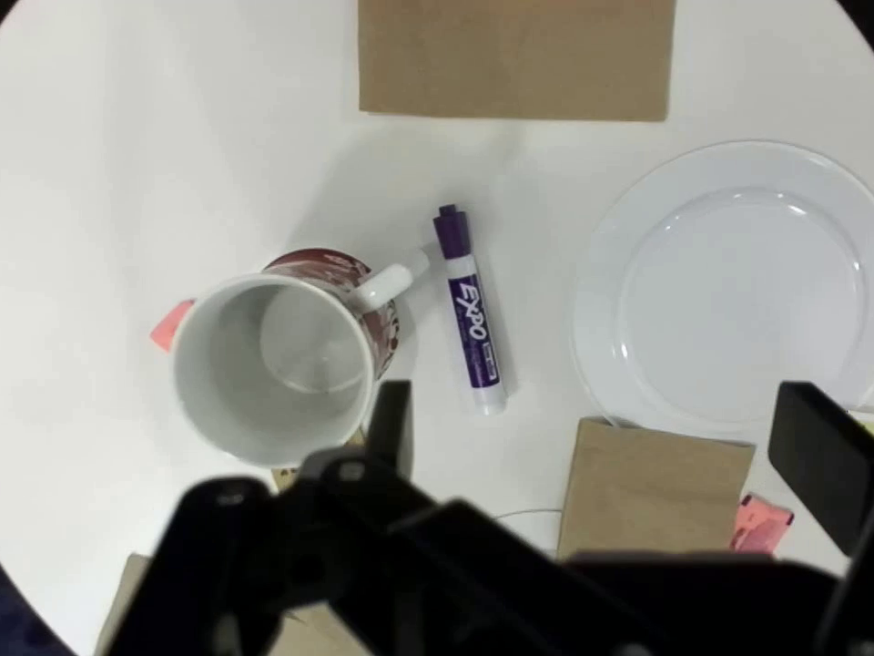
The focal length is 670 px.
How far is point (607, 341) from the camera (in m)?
0.392
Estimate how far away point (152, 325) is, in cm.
39.7
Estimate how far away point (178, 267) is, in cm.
38.7
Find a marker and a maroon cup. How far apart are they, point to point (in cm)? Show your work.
Marker: pixel (474, 313), depth ≈ 37.6 cm
Maroon cup: pixel (277, 364), depth ≈ 39.3 cm
Difference across the image ≈ 12.0 cm
Depth difference = 39.3 − 37.6 = 1.7 cm
Total distance = √(difference across the image² + depth difference²) = √(12.0² + 1.7²) = 12.1 cm
